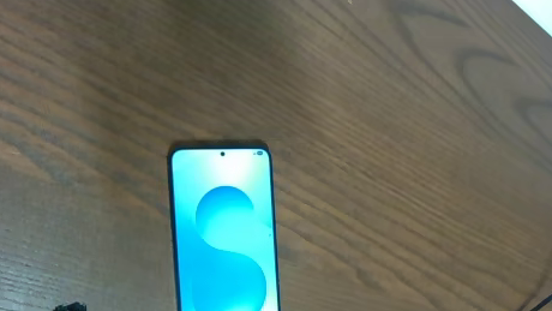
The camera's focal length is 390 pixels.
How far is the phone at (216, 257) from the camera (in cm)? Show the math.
Physical size ≈ 7.4 cm
Opposite edges: (174, 260), (276, 254)
Size in pixels = √((276 − 174)² + (260 − 254)²) = 102 px
Distance = focal length × physical size / size in pixels = 390 × 7.4 / 102 = 28.3 cm
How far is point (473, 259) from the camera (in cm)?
39.9
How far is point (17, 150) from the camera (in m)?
0.23
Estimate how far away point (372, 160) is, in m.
0.34
